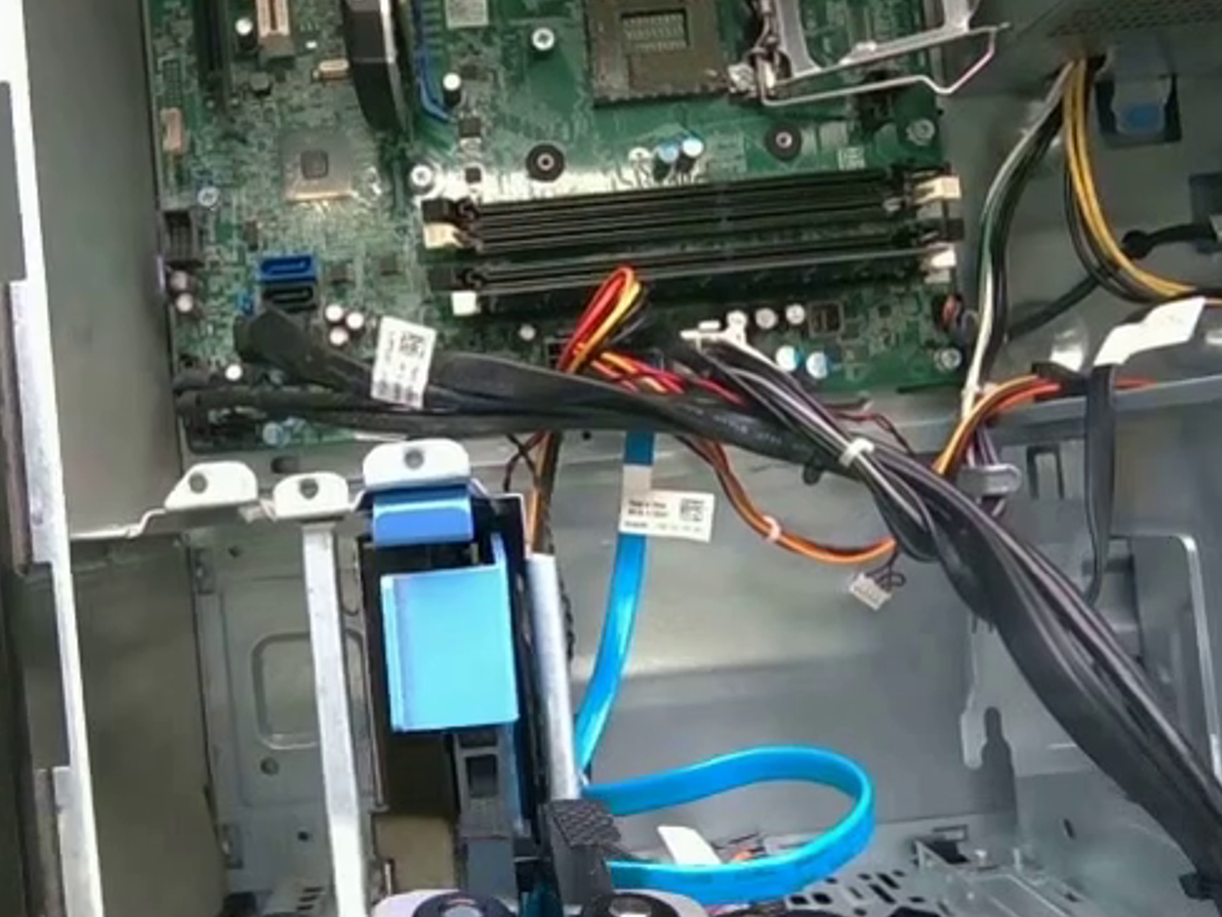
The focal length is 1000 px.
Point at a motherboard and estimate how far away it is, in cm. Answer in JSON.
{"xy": [456, 88], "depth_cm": 30.2}
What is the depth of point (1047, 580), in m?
0.221
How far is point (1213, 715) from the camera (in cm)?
21.7
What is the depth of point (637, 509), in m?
0.266
